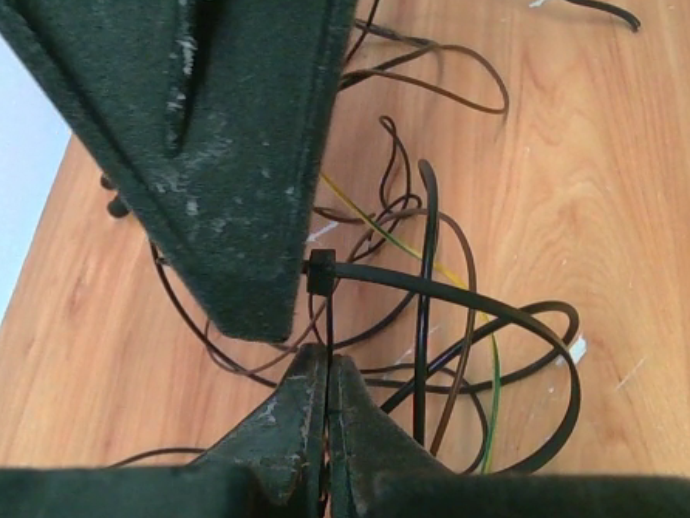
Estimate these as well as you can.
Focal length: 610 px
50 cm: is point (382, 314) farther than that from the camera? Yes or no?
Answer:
no
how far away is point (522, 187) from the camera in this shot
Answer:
around 22.9 cm
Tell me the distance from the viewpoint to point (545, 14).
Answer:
around 25.9 cm
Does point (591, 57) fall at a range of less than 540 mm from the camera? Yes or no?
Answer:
yes
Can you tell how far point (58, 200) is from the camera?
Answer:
around 58.9 cm
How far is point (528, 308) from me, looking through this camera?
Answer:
around 20.4 cm
